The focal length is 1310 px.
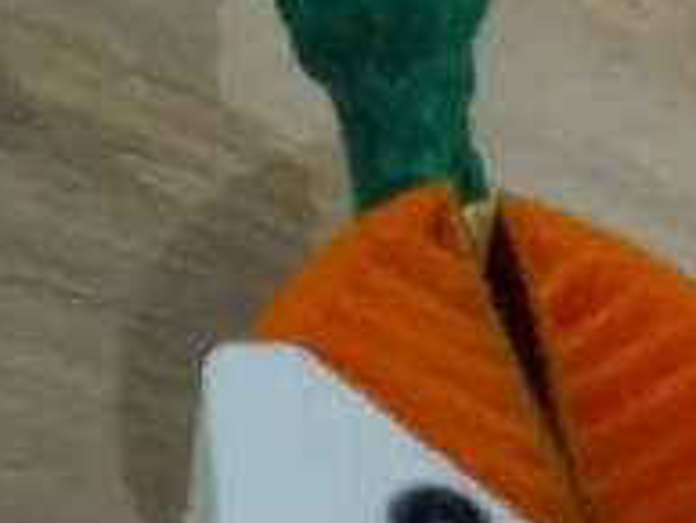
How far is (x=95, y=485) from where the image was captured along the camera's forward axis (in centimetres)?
33.4

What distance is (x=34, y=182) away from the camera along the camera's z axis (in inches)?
12.86

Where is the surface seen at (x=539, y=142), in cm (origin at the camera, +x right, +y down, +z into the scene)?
(5.3, -3.4, 38.7)

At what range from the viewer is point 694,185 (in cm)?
40.8

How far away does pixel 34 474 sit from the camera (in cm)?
32.7

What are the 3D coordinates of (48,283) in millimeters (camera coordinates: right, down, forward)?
(-76, 6, 329)

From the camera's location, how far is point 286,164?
1.166 ft

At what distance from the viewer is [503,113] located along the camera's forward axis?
0.382 metres

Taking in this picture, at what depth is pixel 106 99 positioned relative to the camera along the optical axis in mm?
334

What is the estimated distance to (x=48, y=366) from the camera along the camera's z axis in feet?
1.079

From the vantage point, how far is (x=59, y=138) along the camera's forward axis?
329 mm
